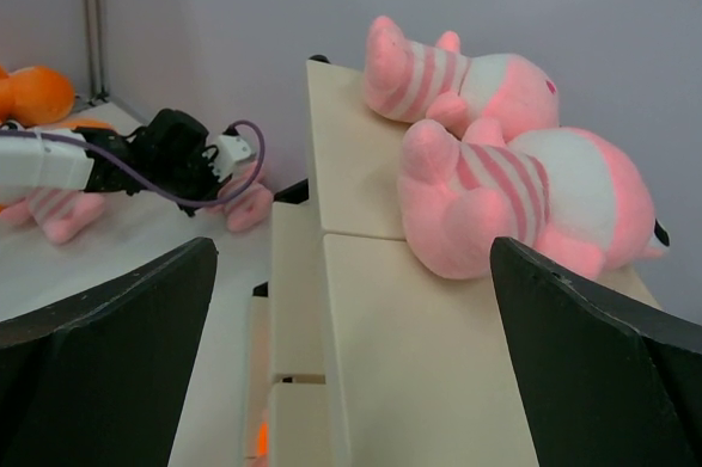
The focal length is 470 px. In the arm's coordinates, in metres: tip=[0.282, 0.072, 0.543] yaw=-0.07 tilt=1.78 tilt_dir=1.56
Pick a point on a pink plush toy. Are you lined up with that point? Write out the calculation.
Pink plush toy: at (562, 191)
Where the gripper would land, going straight down: (285, 399)
Error right in the image ≈ 0.140 m
Error up in the image ≈ 0.114 m
Image right, in the arm's axes = (cos(yaw), sin(yaw)) = (cos(-0.07), sin(-0.07)) = (0.998, -0.070)
Image up, in the arm's axes = (-sin(yaw), cos(yaw)) = (0.070, 0.998)
Move = error right · image right + error up · image up = 0.140 · (0.998, -0.070) + 0.114 · (0.070, 0.998) = (0.148, 0.104) m
Goal = tip + move = (0.282, 0.072) + (0.148, 0.104) = (0.430, 0.176) m
Distance to move = √(0.148² + 0.104²) = 0.181 m
Lined up (within 0.02 m)? 0.181 ≥ 0.02, so no
